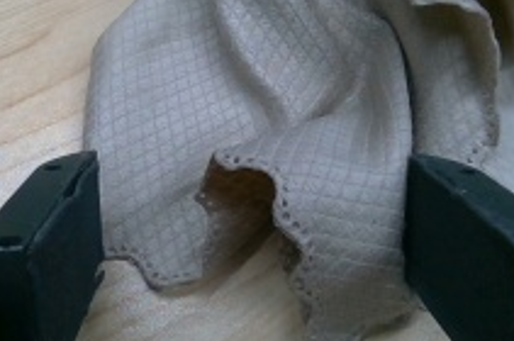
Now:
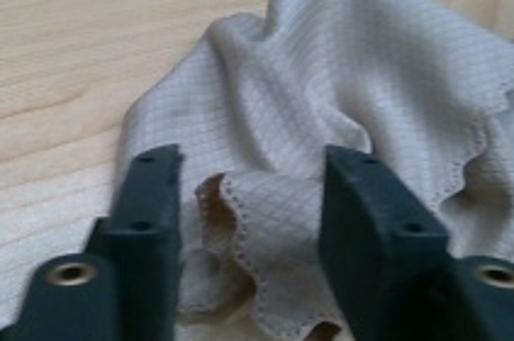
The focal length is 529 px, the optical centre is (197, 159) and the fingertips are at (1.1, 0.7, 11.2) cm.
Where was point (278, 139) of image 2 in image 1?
[276, 58]
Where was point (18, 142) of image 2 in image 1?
out of view
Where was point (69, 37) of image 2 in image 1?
out of view
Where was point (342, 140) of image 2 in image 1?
[362, 45]
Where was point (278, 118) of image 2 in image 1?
[273, 31]
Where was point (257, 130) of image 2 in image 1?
[247, 52]
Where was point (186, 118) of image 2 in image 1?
[164, 47]
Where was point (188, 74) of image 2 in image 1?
out of view
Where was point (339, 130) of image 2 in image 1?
[358, 31]
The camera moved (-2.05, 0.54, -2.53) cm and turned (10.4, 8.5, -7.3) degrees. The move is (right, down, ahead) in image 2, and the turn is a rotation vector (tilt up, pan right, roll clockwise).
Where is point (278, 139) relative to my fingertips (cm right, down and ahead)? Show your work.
Match in image 1: (276, 58)
Lens distortion: small
With the camera's turn undone = (276, 58) rotated by (-10.4, -8.5, 7.3) degrees = (202, 161)
Shift in x = 202 - 278 = -76 px
Pixels from centre = 202 - 197 = 5 px
Depth = (focal length * move right - pixels from centre * move ahead) / shift = (529 * (-2.05) - 5 * (-2.53)) / (-76) = (-1084.45 - (-12.65)) / (-76) = -1071.8 / (-76) = 14.1 cm
Right of the camera = (x - centre x) * depth / focal length = (278 - 197) * 14.1 / 529 = 2.2 cm
Down from the camera = (y - centre y) * depth / focal length = (139 - 159) * 14.1 / 529 = -0.5 cm
From the fingertips = (right, down, depth) - fingertips = (2.2, -0.5, 14.1) - (1.1, 0.7, 11.2) = (1.1, -1.2, 2.9) cm
Is that point where the fingertips would close? no
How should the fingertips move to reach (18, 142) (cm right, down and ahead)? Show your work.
Match in image 1: out of view, so can't triangulate
Depth: about 14.3 cm
Right of the camera = (x - centre x) * depth / focal length = (18 - 197) * 14.3 / 529 = -4.8 cm
Down from the camera = (y - centre y) * depth / focal length = (142 - 159) * 14.3 / 529 = -0.5 cm
From the fingertips = (right, down, depth) - fingertips = (-4.8, -0.5, 14.3) - (1.1, 0.7, 11.2) = (-5.9, -1.2, 3.1) cm
Is that point where the fingertips would close? no
